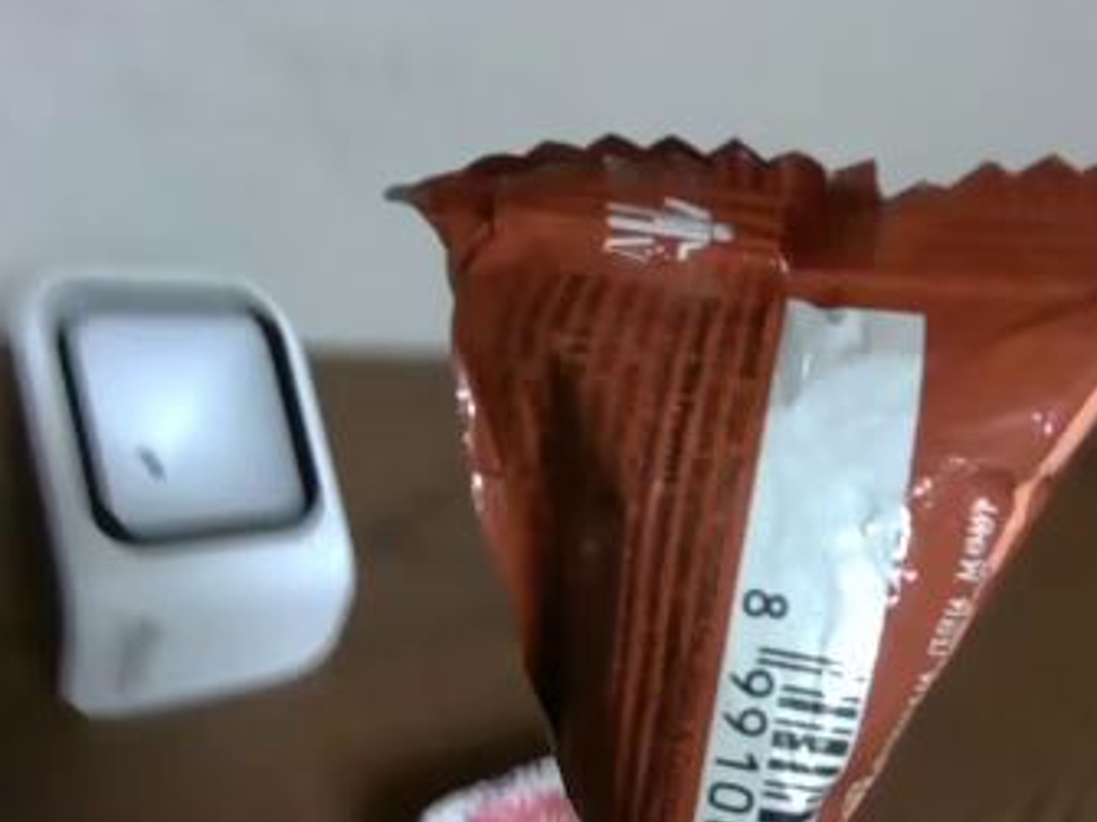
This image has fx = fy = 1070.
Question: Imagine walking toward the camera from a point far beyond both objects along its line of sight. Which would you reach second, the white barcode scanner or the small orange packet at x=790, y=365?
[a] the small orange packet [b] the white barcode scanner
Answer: [a] the small orange packet

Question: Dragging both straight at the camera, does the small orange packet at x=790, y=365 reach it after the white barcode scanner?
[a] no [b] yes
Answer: [a] no

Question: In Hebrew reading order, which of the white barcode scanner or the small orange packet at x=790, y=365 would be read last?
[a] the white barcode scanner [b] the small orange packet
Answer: [a] the white barcode scanner

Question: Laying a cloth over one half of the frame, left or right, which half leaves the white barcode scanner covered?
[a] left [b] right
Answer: [a] left

